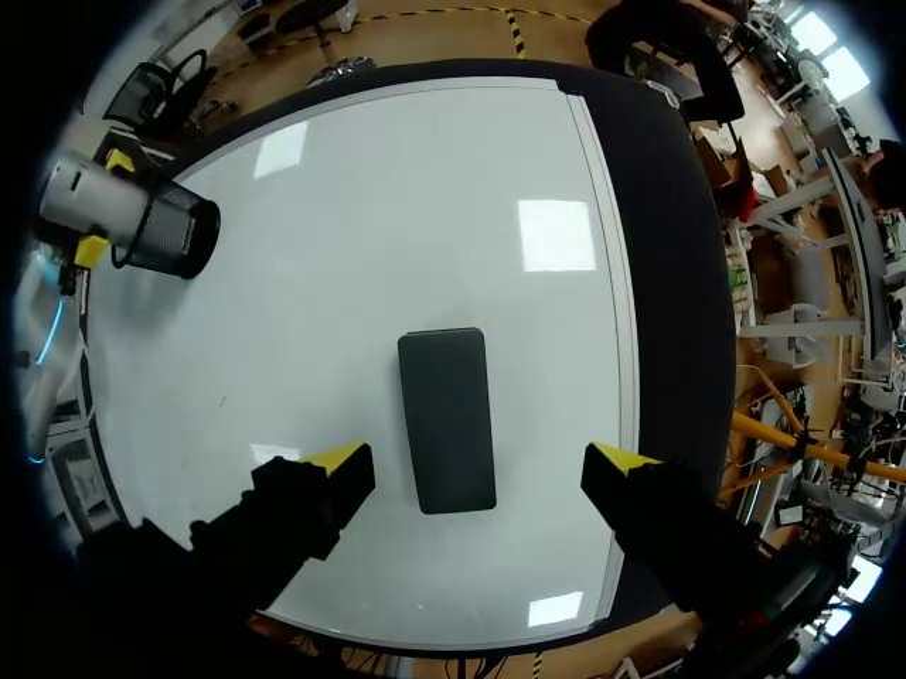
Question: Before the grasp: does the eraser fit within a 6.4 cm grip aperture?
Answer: yes

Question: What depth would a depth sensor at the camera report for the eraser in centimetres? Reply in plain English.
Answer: Depth: 15.8 cm.

